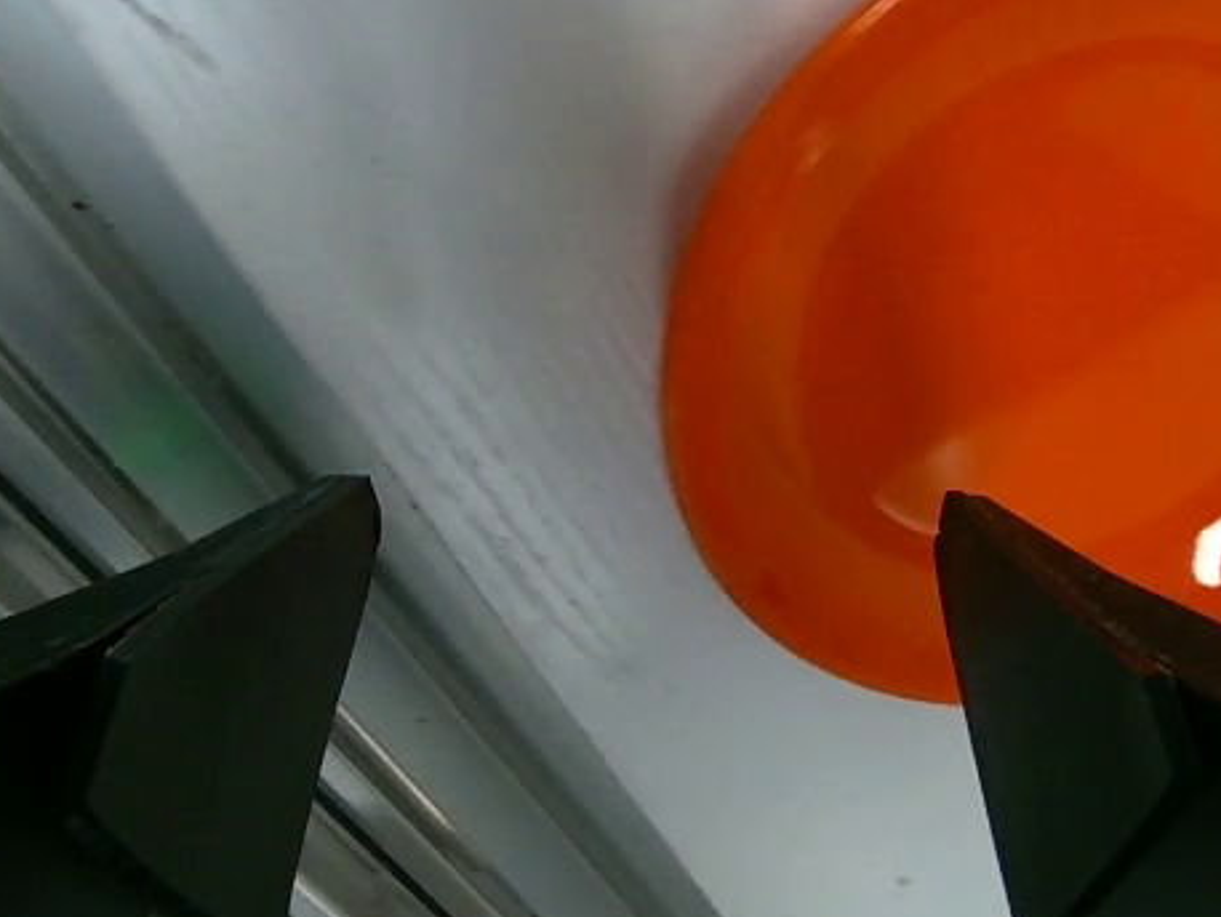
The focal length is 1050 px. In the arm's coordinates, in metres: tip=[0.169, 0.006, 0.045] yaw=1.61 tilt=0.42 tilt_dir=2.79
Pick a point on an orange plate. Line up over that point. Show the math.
Orange plate: pixel (1131, 235)
Where the gripper would land: (621, 389)
Error right in the picture ≈ 0.085 m
Error up in the picture ≈ 0.026 m
Picture right, in the arm's axes = (cos(yaw), sin(yaw)) = (cos(1.61), sin(1.61)) = (-0.039, 0.999)
Picture up, in the arm's axes = (-sin(yaw), cos(yaw)) = (-0.999, -0.039)
Move = error right · picture right + error up · picture up = 0.085 · (-0.039, 0.999) + 0.026 · (-0.999, -0.039) = (-0.029, 0.084) m
Target = tip + move = (0.169, 0.006) + (-0.029, 0.084) = (0.140, 0.090) m
Distance to move = √((-0.029)² + 0.084²) = 0.089 m
Lined up before moving (within 0.02 m)? 0.089 ≥ 0.02, so no
